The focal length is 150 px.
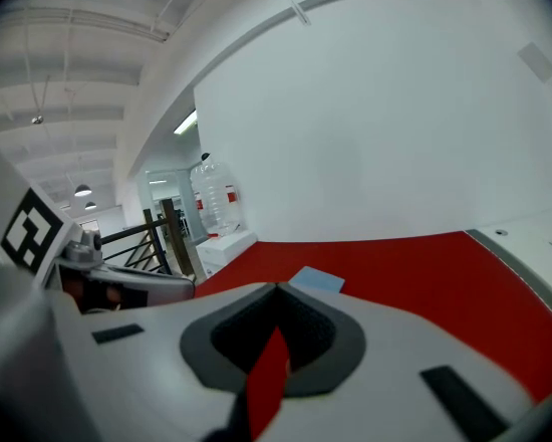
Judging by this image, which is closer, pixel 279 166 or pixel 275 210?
pixel 279 166

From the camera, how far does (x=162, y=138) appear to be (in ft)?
5.781

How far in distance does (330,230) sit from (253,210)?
49.1 centimetres

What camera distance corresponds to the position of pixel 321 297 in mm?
87

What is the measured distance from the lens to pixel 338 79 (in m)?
0.515

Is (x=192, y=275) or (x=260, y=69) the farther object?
(x=192, y=275)

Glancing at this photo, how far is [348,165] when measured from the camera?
0.632 metres

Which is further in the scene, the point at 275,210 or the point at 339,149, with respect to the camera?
the point at 275,210

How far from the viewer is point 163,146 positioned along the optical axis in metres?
3.625

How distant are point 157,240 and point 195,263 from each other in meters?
1.350

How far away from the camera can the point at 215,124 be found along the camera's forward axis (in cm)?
92.7

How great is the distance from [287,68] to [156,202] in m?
5.217

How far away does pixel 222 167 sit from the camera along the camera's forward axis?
87.3 centimetres

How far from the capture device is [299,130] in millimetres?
684

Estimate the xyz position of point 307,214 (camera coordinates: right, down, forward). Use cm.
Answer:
(16.9, -3.4, 80.2)

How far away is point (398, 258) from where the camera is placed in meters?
0.484

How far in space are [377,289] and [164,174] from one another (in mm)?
5411

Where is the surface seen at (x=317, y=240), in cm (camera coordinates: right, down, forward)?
(22.8, 10.9, 81.8)

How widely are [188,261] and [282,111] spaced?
235.2cm

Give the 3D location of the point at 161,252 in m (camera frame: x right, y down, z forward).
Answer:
(-1.624, 0.475, 1.843)

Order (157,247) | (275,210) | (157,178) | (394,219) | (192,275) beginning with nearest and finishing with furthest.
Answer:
1. (394,219)
2. (275,210)
3. (157,247)
4. (192,275)
5. (157,178)

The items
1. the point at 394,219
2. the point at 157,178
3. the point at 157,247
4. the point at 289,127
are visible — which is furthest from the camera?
the point at 157,178

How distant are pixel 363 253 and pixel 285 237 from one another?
0.450 meters
